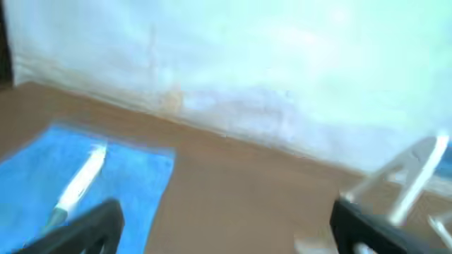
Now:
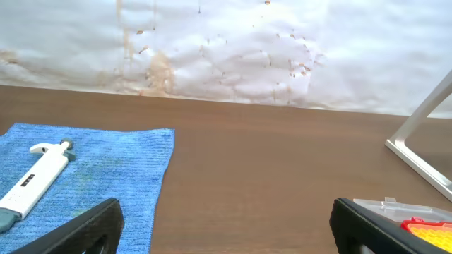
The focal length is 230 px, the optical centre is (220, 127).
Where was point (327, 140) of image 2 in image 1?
[294, 186]
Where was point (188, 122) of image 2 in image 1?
[188, 150]
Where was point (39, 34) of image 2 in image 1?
[81, 52]
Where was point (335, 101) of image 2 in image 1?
[311, 151]
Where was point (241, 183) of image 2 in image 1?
[219, 214]
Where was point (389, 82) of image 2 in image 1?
[357, 144]
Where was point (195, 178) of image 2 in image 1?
[186, 203]
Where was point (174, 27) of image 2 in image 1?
[191, 69]
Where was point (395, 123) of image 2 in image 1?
[355, 179]
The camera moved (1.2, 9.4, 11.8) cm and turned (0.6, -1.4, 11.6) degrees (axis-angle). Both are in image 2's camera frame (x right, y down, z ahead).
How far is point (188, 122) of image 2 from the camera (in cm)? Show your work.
Same point in image 1: (188, 150)
Lens distortion: small
Corrected for the turn = (188, 150) rotated by (-0.6, 1.4, -11.6) degrees = (199, 158)
Disparity in y = 158 - 122 = 36 px
Pixels from centre = 158 - 127 = 31 px
Depth = (focal length * move down - pixels from centre * move ahead) / disparity = (230 * 9.4 - 31 * 11.8) / 36 = (2162 - 365.8) / 36 = 1796.2 / 36 = 49.9 cm
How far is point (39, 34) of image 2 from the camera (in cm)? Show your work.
Same point in image 1: (81, 52)
Lens distortion: small
Corrected for the turn = (81, 52) rotated by (-0.6, 1.4, -11.6) degrees = (77, 84)
Disparity in y = 84 - 34 = 50 px
Pixels from centre = 84 - 127 = -43 px
Depth = (focal length * move down - pixels from centre * move ahead) / disparity = (230 * 9.4 - (-43) * 11.8) / 50 = (2162 - (-507.4)) / 50 = 2669.4 / 50 = 53.4 cm
